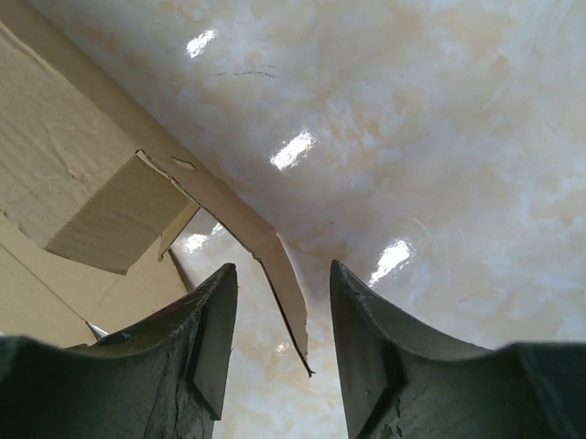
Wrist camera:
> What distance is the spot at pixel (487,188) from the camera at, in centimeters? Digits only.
19.3
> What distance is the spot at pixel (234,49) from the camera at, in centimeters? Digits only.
20.0
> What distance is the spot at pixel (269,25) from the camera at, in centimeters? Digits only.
19.5
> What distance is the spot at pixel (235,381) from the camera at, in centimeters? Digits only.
23.8
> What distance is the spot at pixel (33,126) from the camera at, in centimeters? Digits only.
12.5
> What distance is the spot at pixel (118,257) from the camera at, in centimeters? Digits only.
15.0
